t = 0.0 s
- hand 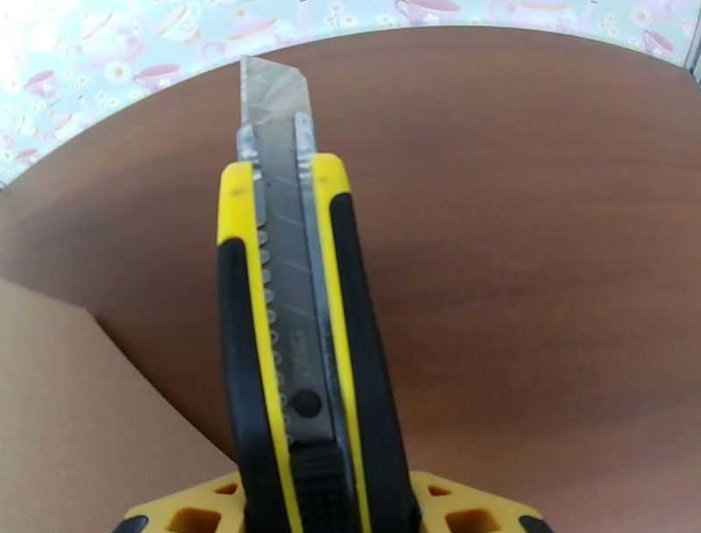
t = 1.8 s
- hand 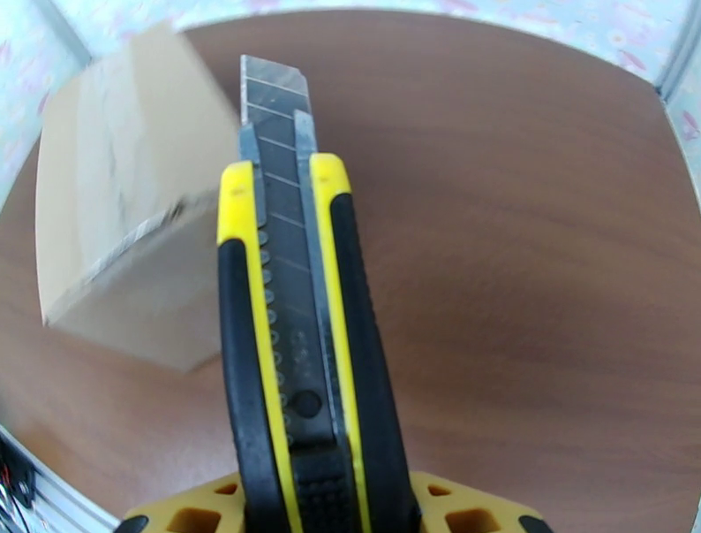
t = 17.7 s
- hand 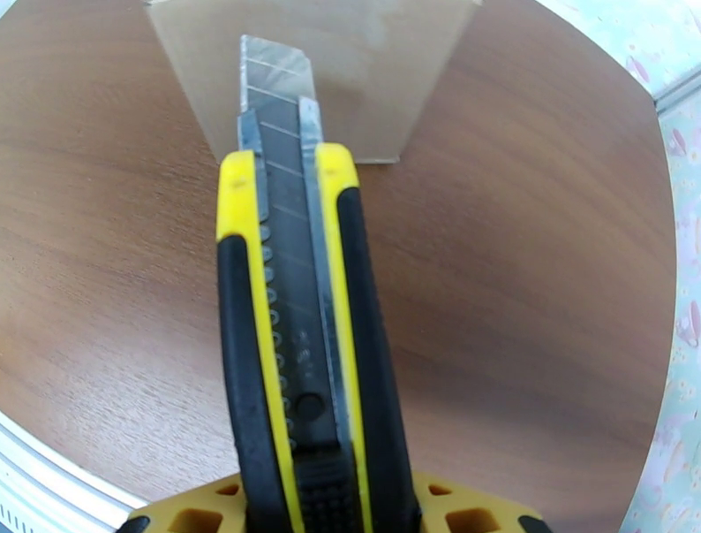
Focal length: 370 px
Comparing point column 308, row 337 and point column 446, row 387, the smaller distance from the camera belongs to point column 308, row 337.
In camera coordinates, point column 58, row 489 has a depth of 7 inches.
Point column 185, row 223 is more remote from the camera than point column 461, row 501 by 7 inches.
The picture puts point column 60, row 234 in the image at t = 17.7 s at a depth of 9 inches.
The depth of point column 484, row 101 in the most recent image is 12 inches.
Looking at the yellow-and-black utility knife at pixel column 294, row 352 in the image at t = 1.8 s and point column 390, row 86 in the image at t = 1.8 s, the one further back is point column 390, row 86 in the image at t = 1.8 s.
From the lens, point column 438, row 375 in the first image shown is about 7 inches away.
